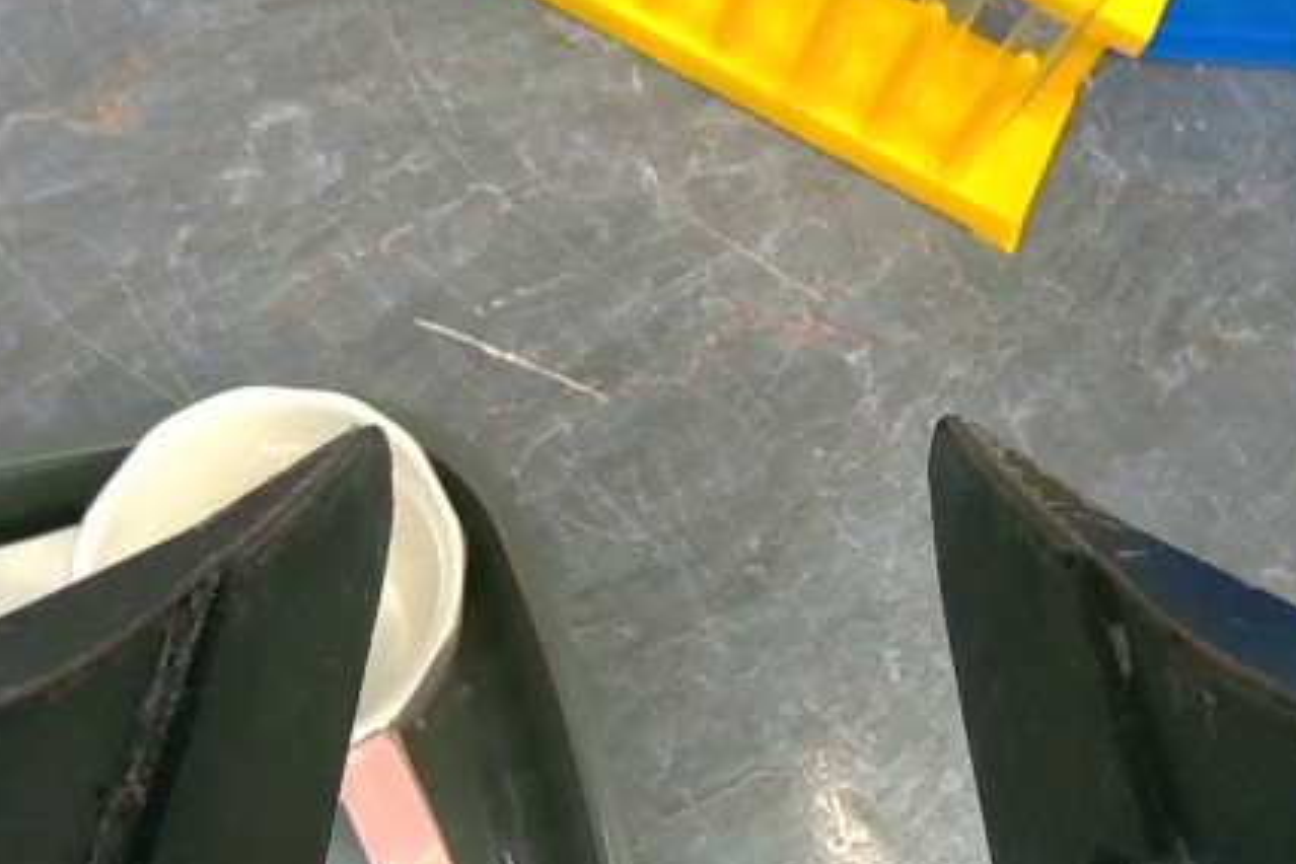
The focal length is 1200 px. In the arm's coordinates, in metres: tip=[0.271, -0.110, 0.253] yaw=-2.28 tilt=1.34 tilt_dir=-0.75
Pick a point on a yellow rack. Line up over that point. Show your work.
Yellow rack: pixel (862, 71)
Going straight down, the gripper lands at: (566, 678)
Gap right in the picture ~ 0.108 m
Gap up in the picture ~ 0.234 m
Picture right, in the arm's axes = (cos(yaw), sin(yaw)) = (cos(-2.28), sin(-2.28)) = (-0.651, -0.759)
Picture up, in the arm's axes = (-sin(yaw), cos(yaw)) = (0.759, -0.651)
Move = gap right * picture right + gap up * picture up = 0.108 * (-0.651, -0.759) + 0.234 * (0.759, -0.651) = (0.107, -0.234) m
New position = tip + move = (0.271, -0.110) + (0.107, -0.234) = (0.378, -0.344) m
Distance to move = sqrt(0.107**2 + (-0.234)**2) = 0.257 m
Lined up before the move (within 0.02 m)? 0.257 >= 0.02, so no
